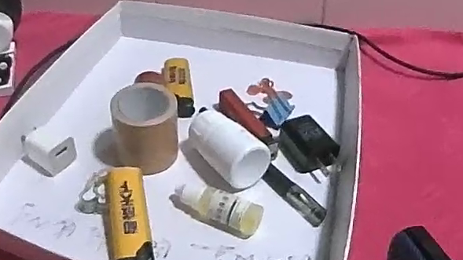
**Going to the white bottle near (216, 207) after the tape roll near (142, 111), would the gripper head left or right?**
Right.

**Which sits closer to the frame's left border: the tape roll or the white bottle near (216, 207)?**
The tape roll.

